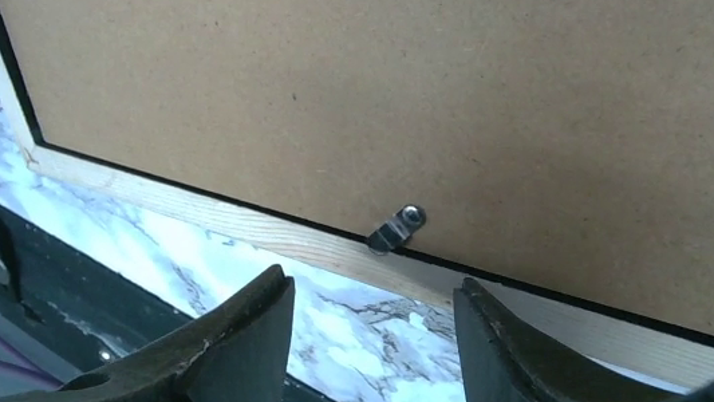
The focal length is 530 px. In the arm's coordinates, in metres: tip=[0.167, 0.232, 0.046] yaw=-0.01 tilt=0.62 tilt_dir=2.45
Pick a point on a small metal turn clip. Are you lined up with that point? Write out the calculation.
Small metal turn clip: pixel (395, 225)
Where the gripper would land, going straight down: (407, 256)
Gap right in the picture ~ -0.003 m
Gap up in the picture ~ 0.010 m
Picture right, in the arm's axes = (cos(yaw), sin(yaw)) = (cos(-0.01), sin(-0.01)) = (1.000, -0.010)
Picture up, in the arm's axes = (-sin(yaw), cos(yaw)) = (0.010, 1.000)
Move = gap right * picture right + gap up * picture up = -0.003 * (1.000, -0.010) + 0.010 * (0.010, 1.000) = (-0.003, 0.010) m
New position = tip + move = (0.167, 0.232) + (-0.003, 0.010) = (0.164, 0.242) m
Distance to move = sqrt((-0.003)**2 + 0.010**2) = 0.010 m
Lined up (within 0.02 m)? 0.010 < 0.02, so yes
